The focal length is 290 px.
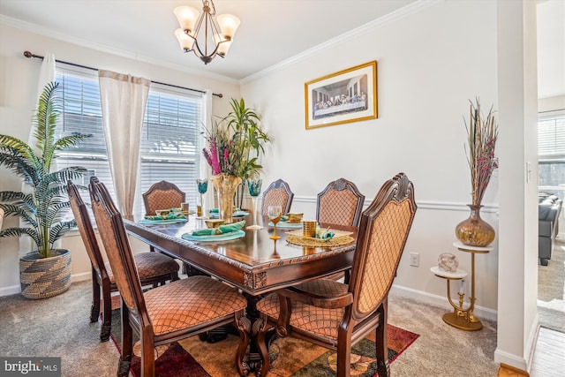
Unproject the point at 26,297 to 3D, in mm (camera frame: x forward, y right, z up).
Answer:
(2607, -2308, -980)

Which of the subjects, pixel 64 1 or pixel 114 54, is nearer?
pixel 64 1

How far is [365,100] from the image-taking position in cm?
298

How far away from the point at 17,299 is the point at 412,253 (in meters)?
3.66

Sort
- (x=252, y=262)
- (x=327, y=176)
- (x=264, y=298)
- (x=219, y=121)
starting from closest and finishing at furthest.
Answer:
1. (x=252, y=262)
2. (x=264, y=298)
3. (x=327, y=176)
4. (x=219, y=121)

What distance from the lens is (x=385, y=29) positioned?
111 inches

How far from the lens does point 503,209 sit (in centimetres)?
162

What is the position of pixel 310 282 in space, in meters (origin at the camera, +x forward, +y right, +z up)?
(1.62, 0.16, -0.53)

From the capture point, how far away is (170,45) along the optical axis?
132 inches

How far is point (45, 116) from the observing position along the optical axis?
271cm

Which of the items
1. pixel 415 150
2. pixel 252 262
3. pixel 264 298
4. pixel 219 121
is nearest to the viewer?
pixel 252 262

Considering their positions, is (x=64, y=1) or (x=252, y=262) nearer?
(x=252, y=262)

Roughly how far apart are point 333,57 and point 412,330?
2.81 meters

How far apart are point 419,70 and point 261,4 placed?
5.01 ft

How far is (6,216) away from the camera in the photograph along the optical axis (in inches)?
109

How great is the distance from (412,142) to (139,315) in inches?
98.1

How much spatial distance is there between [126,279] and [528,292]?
218 centimetres

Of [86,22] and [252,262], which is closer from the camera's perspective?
[252,262]

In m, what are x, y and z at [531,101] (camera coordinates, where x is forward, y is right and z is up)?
(1.80, 1.56, 0.55)

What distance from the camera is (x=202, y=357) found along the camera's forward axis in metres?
1.71

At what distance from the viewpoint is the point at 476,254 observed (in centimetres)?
227

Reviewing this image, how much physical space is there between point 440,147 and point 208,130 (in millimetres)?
2980

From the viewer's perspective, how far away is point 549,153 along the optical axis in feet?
19.5
